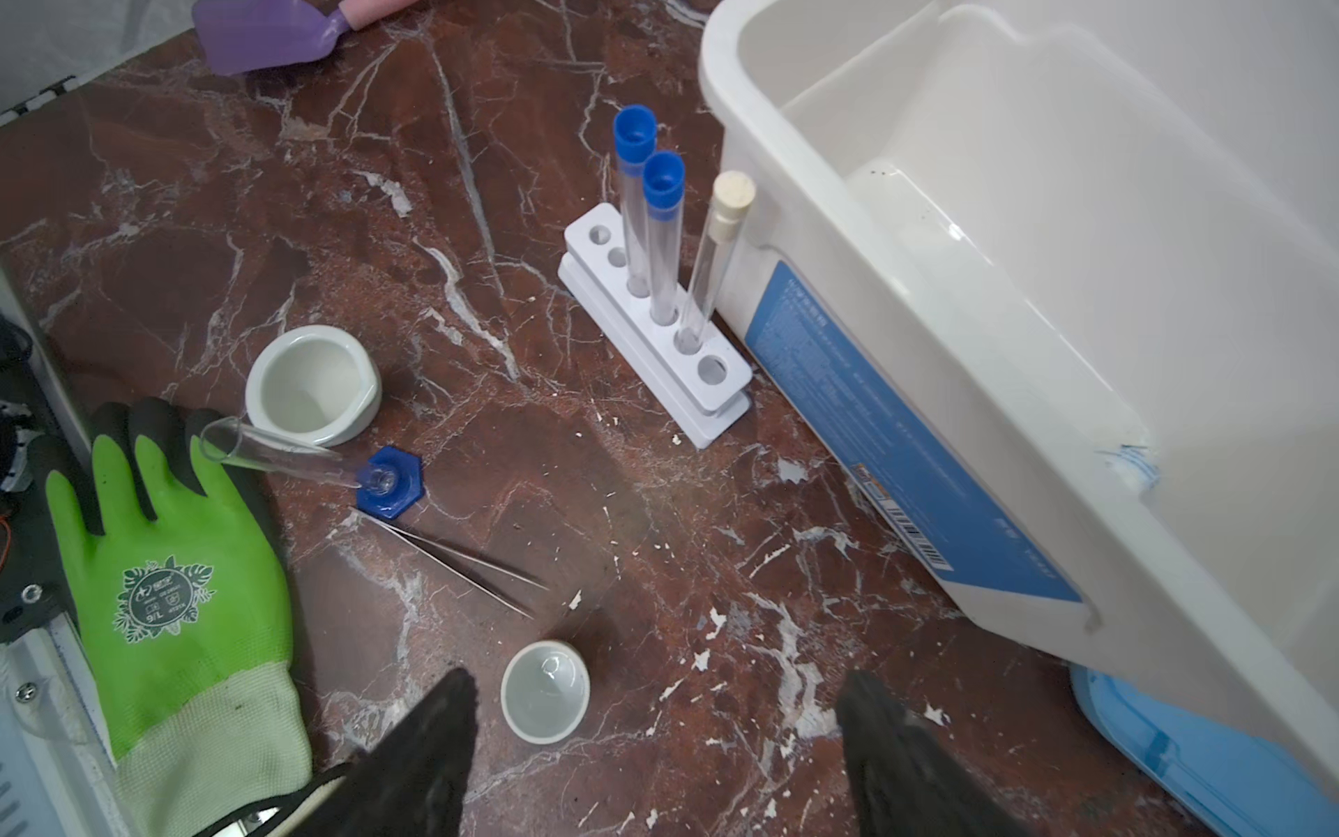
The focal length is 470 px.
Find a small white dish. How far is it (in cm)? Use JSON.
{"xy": [314, 381], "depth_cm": 30.3}
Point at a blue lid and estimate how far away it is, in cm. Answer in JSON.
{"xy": [634, 123], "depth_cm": 17.3}
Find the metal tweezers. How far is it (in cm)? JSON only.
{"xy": [406, 536], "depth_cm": 29.4}
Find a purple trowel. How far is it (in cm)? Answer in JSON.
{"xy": [253, 33], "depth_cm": 35.2}
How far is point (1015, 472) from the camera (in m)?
0.165
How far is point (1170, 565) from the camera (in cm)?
13.3
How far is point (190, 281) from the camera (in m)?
0.327
